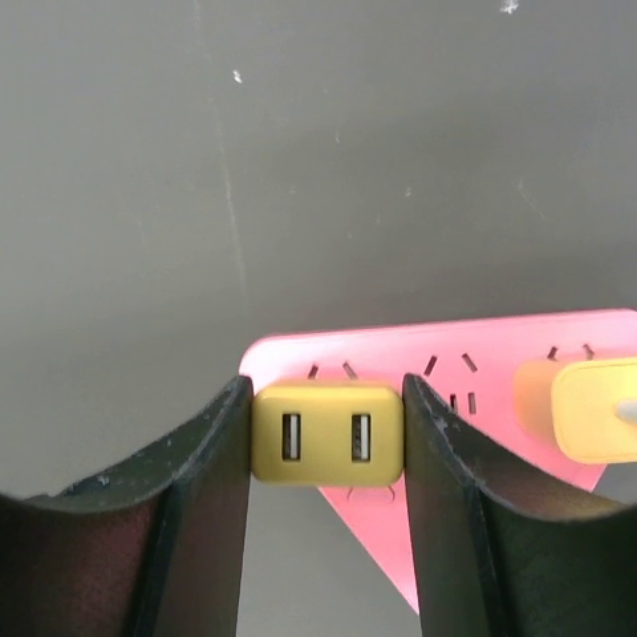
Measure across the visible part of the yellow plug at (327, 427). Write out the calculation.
Actual span ≈ 2.6 cm
Edges: (326, 485), (328, 382)
Apparent span = √((328 - 326)² + (485 - 382)²) = 103 px
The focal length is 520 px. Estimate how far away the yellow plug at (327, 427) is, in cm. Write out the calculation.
Depth = focal length · actual span / apparent span = 520 · 2.6 / 103 = 13.1 cm
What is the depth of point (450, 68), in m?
0.198
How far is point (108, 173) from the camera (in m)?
0.208
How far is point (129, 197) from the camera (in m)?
0.209
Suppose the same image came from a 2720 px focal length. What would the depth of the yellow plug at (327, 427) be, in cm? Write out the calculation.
Depth = focal length · actual span / apparent span = 2720 · 2.6 / 103 = 68.7 cm
